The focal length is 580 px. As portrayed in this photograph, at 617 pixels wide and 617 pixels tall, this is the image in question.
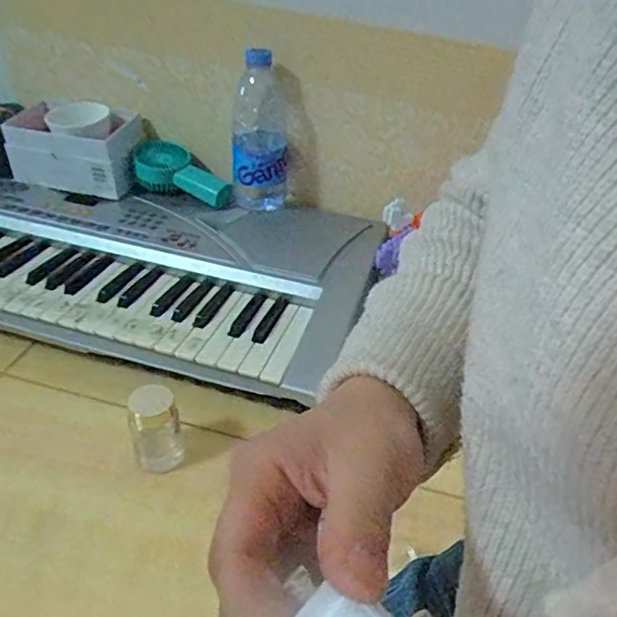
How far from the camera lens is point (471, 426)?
8.64 inches

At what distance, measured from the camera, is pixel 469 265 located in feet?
1.042

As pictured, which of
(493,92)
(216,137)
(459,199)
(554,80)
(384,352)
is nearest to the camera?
(554,80)

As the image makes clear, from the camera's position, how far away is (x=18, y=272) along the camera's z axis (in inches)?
26.52

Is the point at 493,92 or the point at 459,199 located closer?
the point at 459,199

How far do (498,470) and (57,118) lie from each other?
73.2 centimetres

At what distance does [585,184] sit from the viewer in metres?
0.166

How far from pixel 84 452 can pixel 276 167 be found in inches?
16.31

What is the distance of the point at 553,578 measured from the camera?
211 mm

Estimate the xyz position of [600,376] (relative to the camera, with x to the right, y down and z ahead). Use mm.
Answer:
(75, 17, 149)

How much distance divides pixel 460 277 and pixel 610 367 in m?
0.170

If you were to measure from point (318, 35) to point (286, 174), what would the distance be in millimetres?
175

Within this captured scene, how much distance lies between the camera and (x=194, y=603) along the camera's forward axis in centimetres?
45.8

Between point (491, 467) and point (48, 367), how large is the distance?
539mm

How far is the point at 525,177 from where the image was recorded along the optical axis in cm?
20.8

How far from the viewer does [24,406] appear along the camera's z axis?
592 millimetres

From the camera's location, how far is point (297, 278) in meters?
0.674

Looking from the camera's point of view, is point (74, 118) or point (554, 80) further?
point (74, 118)

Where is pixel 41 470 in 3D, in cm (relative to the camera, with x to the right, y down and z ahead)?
(-24.9, 15.1, 54.2)

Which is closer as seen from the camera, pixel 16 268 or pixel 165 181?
pixel 16 268

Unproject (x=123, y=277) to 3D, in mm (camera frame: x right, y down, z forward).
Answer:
(-218, -37, 683)

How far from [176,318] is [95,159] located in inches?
10.77

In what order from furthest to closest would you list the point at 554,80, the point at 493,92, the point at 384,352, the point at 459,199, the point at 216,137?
the point at 216,137
the point at 493,92
the point at 459,199
the point at 384,352
the point at 554,80
